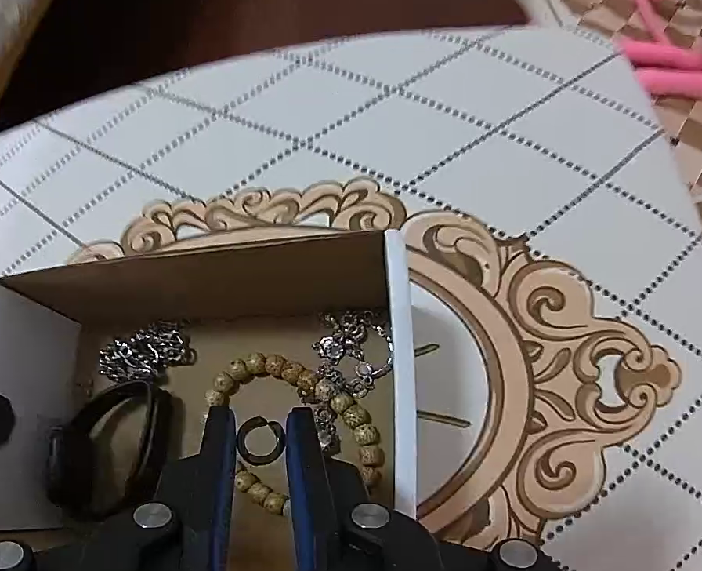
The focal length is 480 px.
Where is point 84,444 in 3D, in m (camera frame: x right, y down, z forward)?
(-0.122, 0.075, 0.192)

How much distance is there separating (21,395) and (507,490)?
21.8 centimetres

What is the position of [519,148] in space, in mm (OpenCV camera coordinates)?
(90, -70, 235)

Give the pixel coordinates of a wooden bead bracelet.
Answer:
[263, 370]

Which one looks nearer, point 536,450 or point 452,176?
point 536,450

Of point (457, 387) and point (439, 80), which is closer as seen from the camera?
point (457, 387)

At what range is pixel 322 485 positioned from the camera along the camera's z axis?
3.46 inches

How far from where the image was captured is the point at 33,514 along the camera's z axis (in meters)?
0.170

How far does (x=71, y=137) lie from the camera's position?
0.293 meters

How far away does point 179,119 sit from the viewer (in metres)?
0.278

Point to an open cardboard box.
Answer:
(400,362)

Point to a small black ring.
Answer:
[261, 441]

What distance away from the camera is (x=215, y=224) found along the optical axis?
24.4 centimetres

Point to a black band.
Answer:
(114, 449)

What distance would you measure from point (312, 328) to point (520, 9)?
0.644 metres

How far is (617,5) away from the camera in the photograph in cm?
53.3

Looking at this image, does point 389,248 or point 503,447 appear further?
point 503,447

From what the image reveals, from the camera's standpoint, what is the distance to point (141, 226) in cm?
25.2

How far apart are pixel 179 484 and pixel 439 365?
0.454 feet

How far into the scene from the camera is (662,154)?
223 millimetres

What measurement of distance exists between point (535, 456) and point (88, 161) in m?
0.311
